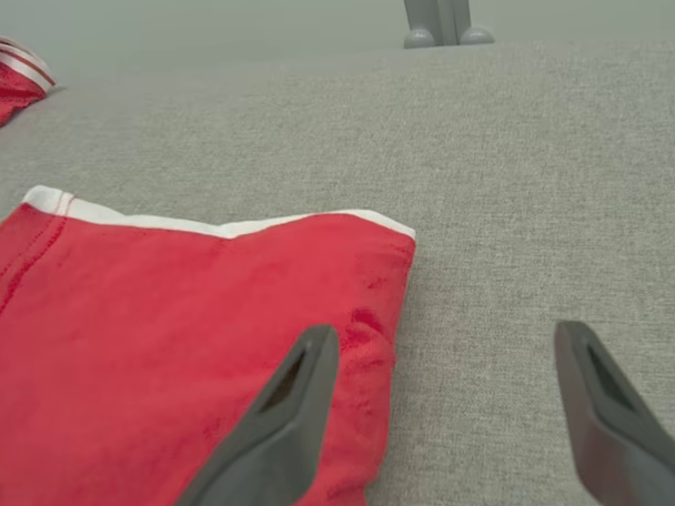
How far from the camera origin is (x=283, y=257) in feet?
0.639

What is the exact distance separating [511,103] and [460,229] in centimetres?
10.1

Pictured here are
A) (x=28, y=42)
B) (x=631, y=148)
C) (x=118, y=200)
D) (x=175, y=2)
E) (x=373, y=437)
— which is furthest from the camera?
(x=28, y=42)

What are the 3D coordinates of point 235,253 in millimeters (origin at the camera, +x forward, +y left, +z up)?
(204, 35, -1)

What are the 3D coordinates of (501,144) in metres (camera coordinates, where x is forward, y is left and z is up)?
(0.265, -0.080, 0.053)

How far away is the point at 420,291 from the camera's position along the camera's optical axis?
0.215m

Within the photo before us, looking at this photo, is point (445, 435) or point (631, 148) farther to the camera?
point (631, 148)

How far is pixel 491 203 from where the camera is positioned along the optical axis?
9.31 inches

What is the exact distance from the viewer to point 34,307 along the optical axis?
0.666 feet

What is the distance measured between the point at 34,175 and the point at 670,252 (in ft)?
1.168

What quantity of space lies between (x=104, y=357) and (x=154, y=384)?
0.072 feet

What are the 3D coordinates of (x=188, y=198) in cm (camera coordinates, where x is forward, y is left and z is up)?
(30.1, 7.6, 2.8)

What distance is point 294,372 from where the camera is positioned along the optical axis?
0.096 m

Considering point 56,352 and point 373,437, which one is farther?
point 56,352

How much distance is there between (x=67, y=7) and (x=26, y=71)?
0.389 meters

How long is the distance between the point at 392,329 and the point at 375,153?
130 millimetres

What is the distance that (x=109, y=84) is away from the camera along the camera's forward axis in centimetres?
45.7

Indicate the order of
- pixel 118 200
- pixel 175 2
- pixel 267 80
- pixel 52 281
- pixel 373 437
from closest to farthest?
pixel 373 437 < pixel 52 281 < pixel 118 200 < pixel 267 80 < pixel 175 2

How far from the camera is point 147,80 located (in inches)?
17.43

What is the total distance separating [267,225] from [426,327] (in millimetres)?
72

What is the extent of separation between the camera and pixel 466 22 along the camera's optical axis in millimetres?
635

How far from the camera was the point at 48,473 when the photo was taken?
0.161 meters
